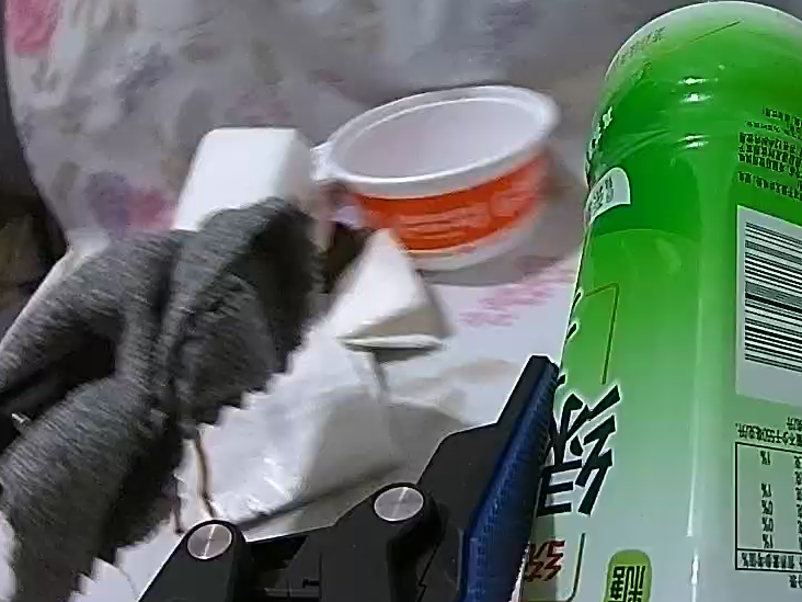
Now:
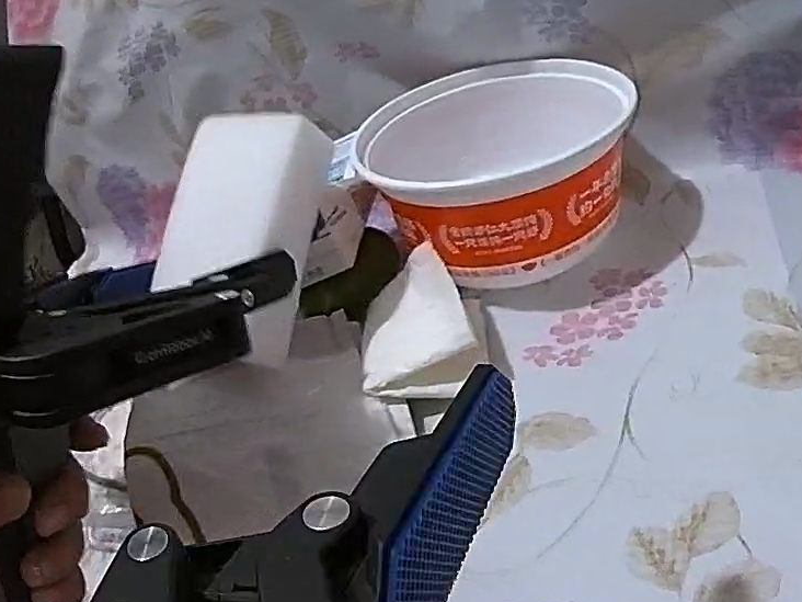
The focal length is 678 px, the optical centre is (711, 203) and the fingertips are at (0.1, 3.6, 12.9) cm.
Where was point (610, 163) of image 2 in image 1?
[534, 170]
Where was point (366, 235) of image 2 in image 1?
[335, 225]
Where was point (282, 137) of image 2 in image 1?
[277, 147]
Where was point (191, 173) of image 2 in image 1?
[197, 178]
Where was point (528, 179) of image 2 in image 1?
[466, 178]
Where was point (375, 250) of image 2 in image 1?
[342, 237]
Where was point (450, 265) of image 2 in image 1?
[403, 247]
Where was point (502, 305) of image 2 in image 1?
[444, 282]
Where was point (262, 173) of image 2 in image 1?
[260, 178]
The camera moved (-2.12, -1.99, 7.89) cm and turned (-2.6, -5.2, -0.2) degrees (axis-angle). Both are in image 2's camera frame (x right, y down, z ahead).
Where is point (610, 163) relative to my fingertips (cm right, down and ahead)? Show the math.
Same point in image 1: (534, 170)
Lens distortion: too large to triangulate
Depth ≈ 30.9 cm
Right of the camera = (x − centre x) × depth / focal length = (610 − 711) × 30.9 / 678 = -4.6 cm
Down from the camera = (y − centre y) × depth / focal length = (163 − 203) × 30.9 / 678 = -1.8 cm
From the fingertips = (right, down, depth) − fingertips = (-4.6, -1.8, 30.9) − (0.1, 3.6, 12.9) = (-4.7, -5.4, 18.0) cm
Between the fingers? no
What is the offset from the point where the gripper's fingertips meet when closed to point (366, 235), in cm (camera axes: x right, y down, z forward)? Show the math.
Same point in image 1: (335, 225)
Lens distortion: too large to triangulate
Depth ≈ 30.3 cm
Right of the camera ≈ -17.0 cm
Down from the camera ≈ 1.6 cm
From the fingertips = (right, down, depth) − fingertips = (-17.0, 1.6, 30.3) − (0.1, 3.6, 12.9) = (-17.1, -2.0, 17.4) cm
Between the fingers? no
